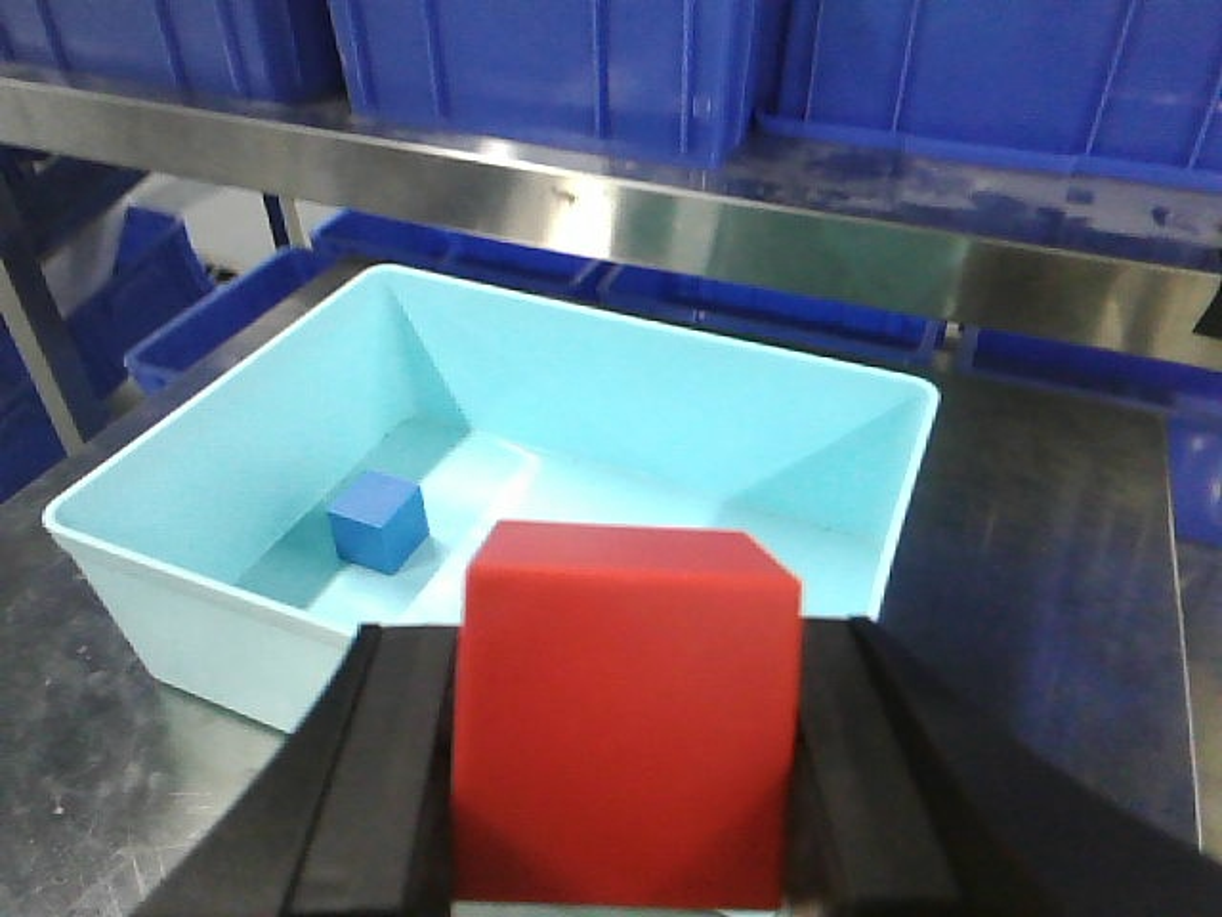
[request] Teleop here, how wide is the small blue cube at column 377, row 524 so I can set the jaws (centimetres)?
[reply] My estimate is 5.6 cm.
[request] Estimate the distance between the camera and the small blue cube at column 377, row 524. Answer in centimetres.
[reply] That's 46.6 cm.
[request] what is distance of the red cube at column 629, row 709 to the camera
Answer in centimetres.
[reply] It's 9.5 cm away.
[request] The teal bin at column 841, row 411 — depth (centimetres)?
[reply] 46.8 cm or so.
